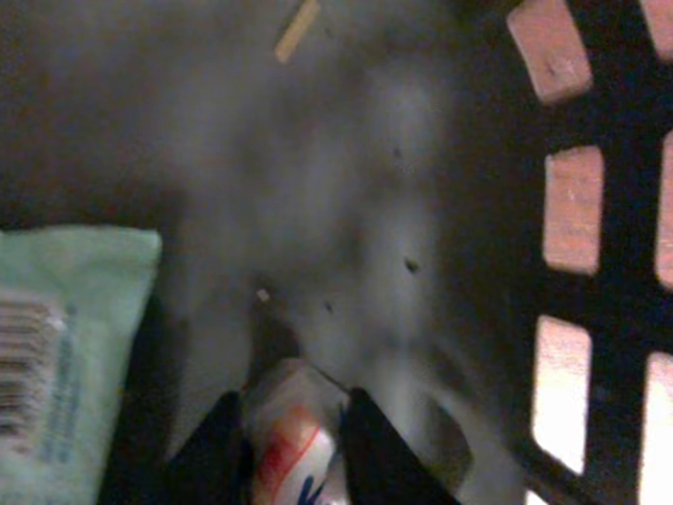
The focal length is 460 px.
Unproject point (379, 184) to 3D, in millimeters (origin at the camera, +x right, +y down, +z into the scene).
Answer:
(9, -15, 105)

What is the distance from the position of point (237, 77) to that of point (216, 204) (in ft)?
0.089

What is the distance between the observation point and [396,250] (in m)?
0.107

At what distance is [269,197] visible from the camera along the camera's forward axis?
0.328 feet

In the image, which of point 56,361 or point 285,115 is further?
point 285,115

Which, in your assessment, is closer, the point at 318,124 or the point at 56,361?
the point at 56,361

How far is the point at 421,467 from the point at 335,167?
0.204ft

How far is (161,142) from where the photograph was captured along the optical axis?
0.308ft

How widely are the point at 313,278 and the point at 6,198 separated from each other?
2.66 inches

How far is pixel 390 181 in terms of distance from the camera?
10.6 centimetres

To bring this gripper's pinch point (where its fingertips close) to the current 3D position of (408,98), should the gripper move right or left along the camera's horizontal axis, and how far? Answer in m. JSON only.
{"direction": "right", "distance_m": 0.025}

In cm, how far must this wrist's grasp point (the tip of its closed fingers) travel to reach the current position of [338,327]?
2.2

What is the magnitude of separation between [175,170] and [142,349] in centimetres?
4.0

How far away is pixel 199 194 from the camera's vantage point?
0.318 feet

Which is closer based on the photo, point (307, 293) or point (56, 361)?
point (56, 361)

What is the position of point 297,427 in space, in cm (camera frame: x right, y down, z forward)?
(-0.7, 3.2, 8.2)

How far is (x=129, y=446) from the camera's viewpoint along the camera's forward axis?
9.8cm

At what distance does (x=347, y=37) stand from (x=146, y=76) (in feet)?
0.143

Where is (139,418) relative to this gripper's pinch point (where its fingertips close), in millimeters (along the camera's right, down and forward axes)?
(-35, 3, 3)

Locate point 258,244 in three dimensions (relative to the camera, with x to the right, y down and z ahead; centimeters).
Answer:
(-1.8, -0.2, 10.1)

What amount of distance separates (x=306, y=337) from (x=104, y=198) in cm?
5.4

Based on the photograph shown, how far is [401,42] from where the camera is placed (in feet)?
0.333

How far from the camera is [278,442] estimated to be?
0.268 ft

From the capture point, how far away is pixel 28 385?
0.070 meters
